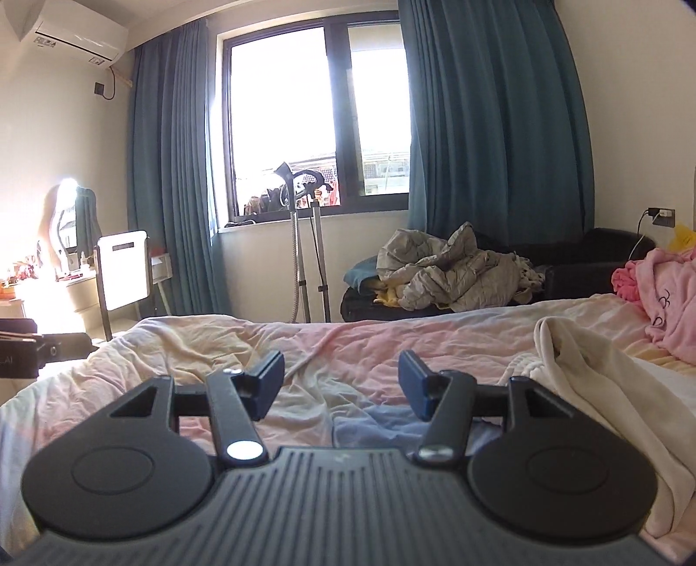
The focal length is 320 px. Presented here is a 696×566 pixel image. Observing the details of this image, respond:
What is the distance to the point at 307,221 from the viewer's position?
5.987 ft

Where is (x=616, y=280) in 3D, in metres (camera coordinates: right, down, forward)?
(0.831, 0.001, 0.719)

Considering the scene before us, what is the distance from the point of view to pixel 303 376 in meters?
0.529

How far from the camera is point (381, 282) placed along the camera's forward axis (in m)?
1.530

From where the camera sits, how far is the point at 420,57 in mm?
1489

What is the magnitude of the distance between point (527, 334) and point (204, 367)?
651 mm

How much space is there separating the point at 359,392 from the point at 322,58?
210.7 cm

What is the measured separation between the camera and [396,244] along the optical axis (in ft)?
4.995

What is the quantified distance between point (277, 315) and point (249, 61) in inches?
70.61

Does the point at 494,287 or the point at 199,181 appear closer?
the point at 494,287

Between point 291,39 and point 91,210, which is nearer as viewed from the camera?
point 91,210

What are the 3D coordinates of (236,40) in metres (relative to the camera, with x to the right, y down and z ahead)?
(-0.751, -1.724, 1.785)

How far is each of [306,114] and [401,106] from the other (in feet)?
2.009

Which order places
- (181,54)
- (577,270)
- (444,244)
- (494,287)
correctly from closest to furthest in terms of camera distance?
(577,270) → (494,287) → (444,244) → (181,54)

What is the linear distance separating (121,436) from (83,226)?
6.776ft

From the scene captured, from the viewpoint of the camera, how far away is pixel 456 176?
64.54 inches

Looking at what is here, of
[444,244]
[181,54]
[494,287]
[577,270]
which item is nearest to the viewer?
[577,270]

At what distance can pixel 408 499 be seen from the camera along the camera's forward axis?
0.144 feet

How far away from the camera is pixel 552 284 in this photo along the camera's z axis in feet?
3.546

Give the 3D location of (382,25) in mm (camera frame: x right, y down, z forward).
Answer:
(275, -1698, 1662)

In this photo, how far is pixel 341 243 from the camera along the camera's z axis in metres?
1.878

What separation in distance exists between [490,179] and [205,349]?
1.670 m

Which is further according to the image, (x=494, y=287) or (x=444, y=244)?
(x=444, y=244)
